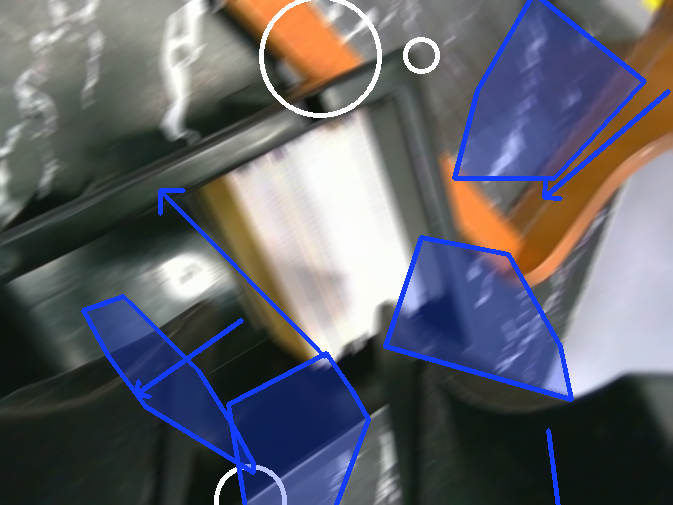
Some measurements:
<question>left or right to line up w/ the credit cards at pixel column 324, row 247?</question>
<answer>Right.</answer>
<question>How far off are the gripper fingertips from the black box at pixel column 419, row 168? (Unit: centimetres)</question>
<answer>6.1 cm.</answer>
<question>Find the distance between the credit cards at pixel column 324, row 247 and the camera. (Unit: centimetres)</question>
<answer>16.0 cm.</answer>
